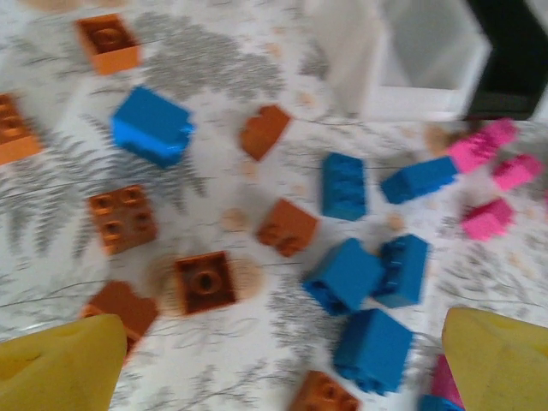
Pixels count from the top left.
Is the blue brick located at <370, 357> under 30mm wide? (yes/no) no
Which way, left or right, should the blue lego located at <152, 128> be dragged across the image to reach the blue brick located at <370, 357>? right
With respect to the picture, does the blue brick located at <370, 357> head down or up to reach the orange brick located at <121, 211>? up
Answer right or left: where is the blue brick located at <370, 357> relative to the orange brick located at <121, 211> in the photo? right
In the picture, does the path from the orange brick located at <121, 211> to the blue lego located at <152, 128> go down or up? up
